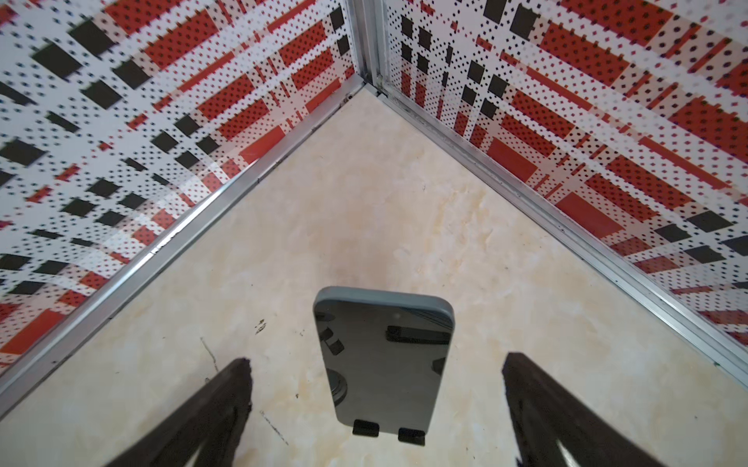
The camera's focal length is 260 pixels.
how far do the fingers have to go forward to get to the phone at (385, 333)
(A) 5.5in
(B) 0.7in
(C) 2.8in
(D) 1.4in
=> (D)
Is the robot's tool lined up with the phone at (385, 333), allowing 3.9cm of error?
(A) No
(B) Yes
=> (B)
